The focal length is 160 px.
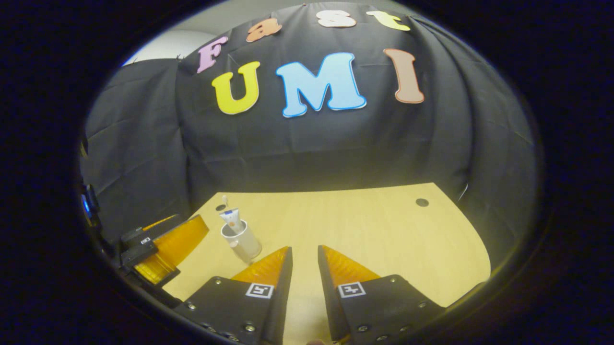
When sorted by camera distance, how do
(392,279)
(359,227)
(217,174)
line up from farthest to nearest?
(217,174) > (359,227) > (392,279)

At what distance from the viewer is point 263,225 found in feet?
1.619

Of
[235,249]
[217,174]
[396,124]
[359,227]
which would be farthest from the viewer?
[217,174]

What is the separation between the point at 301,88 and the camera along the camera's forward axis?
532 millimetres

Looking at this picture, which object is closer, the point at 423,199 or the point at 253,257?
the point at 253,257

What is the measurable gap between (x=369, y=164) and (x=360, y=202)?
18.8cm

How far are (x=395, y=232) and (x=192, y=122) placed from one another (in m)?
1.196

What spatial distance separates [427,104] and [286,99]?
60.0cm

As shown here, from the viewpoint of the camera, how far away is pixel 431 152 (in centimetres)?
50.4

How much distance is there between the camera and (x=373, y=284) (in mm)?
62

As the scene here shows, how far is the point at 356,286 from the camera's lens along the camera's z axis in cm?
6.3

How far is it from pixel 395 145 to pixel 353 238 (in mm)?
434

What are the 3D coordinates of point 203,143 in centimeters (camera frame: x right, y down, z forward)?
(-64.3, -22.6, 76.5)

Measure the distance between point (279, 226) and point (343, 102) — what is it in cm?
56.1

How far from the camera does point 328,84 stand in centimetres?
49.6

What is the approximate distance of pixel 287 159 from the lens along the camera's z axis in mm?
682

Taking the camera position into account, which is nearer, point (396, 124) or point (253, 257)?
point (253, 257)

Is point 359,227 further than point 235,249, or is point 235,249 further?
point 359,227

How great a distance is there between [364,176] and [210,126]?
86.6 cm

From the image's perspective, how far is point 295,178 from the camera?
711 millimetres

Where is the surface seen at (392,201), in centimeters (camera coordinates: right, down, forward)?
(32.1, 10.6, 51.6)

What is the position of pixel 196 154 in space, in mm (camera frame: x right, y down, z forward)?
(-713, -164, 791)

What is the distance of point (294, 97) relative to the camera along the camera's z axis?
0.557 metres
